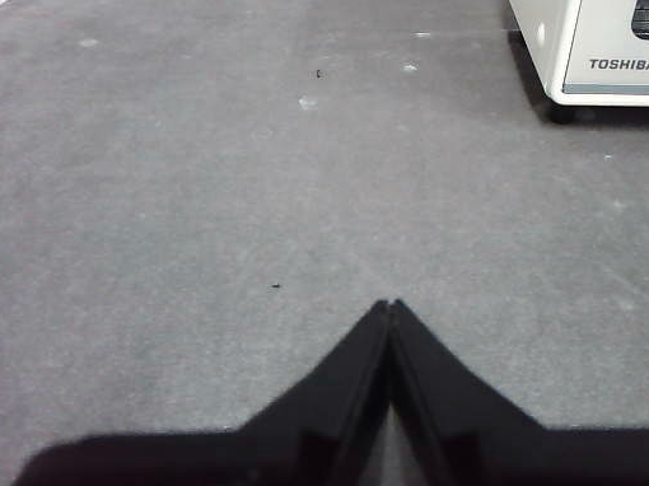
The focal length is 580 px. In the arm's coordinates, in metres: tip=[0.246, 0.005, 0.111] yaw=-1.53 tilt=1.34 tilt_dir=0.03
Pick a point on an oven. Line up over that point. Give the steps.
Oven: at (647, 12)
Going straight down, the gripper lands: below the image
Error right in the image ~ 0.153 m
Error up in the image ~ 0.264 m
Image right, in the arm's axes = (cos(yaw), sin(yaw)) = (cos(-1.53), sin(-1.53)) = (0.041, -0.999)
Image up, in the arm's axes = (-sin(yaw), cos(yaw)) = (0.999, 0.041)
Move = error right * image right + error up * image up = 0.153 * (0.041, -0.999) + 0.264 * (0.999, 0.041) = (0.270, -0.142) m
New position = tip + move = (0.246, 0.005) + (0.270, -0.142) = (0.516, -0.137) m
Distance to move = sqrt(0.270**2 + (-0.142)**2) = 0.305 m
Lined up before moving (within 0.02 m)? 0.305 >= 0.02, so no
